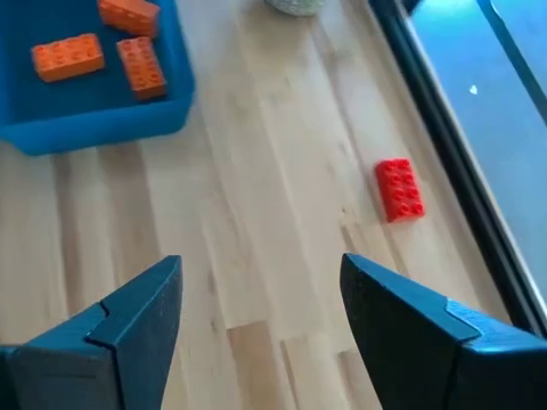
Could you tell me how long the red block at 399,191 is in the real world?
6.6 cm
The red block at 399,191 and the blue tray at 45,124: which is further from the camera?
the red block
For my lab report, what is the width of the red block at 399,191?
3.7 cm
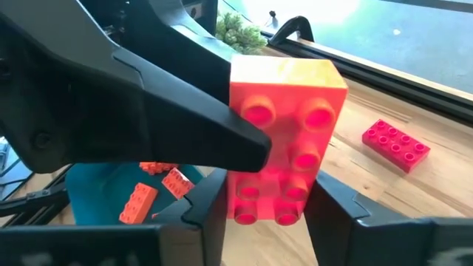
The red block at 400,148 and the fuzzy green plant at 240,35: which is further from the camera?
the fuzzy green plant
